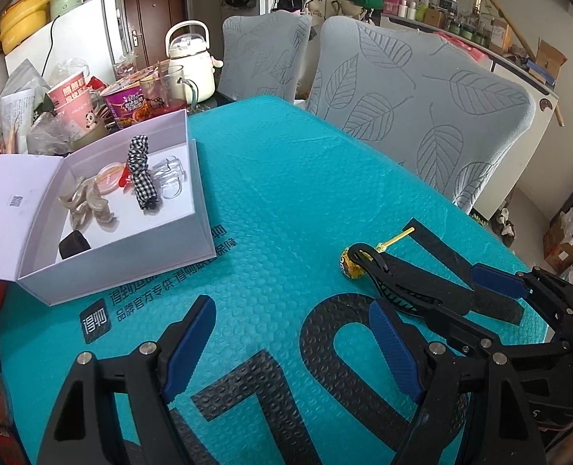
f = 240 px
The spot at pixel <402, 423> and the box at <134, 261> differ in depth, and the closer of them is the spot at pixel <402, 423>.
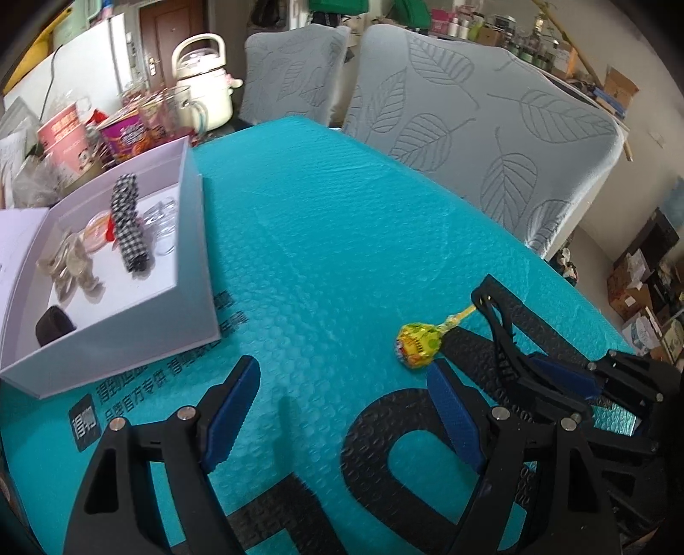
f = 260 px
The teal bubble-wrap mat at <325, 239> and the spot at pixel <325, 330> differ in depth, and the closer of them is the spot at pixel <325, 330>.
